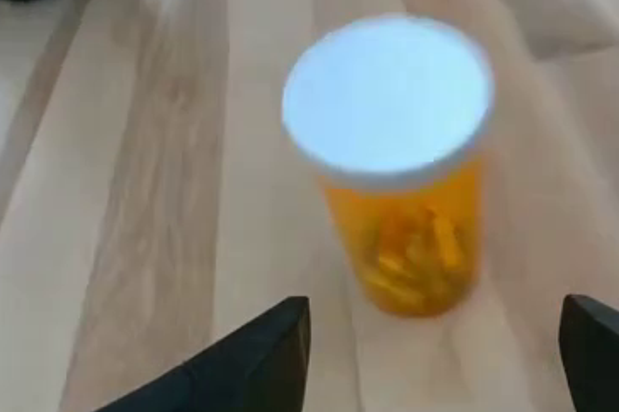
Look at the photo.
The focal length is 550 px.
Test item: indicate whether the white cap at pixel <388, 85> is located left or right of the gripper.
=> left
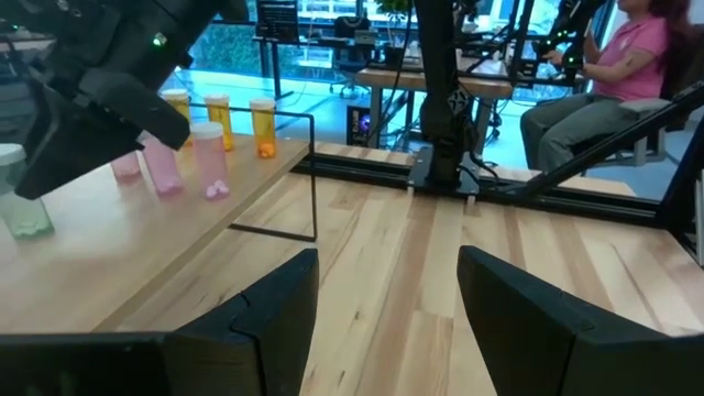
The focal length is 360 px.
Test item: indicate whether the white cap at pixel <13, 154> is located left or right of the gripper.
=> left
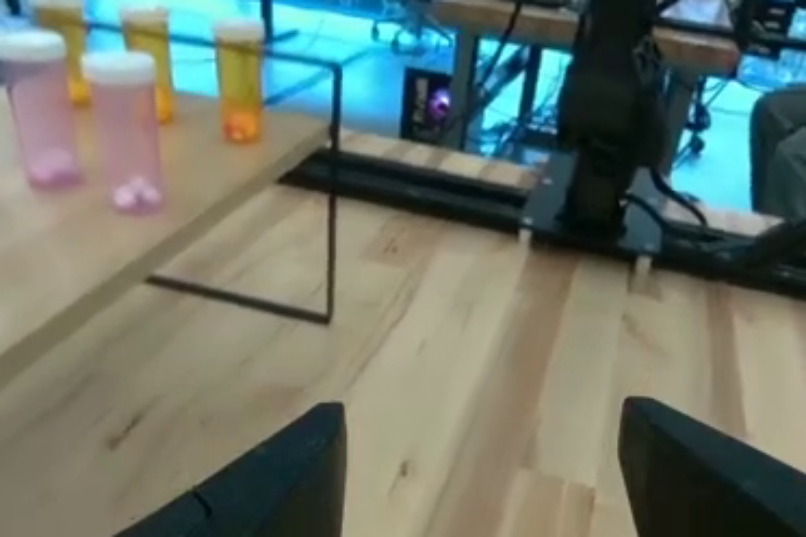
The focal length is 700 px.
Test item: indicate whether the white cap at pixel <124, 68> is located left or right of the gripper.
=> left
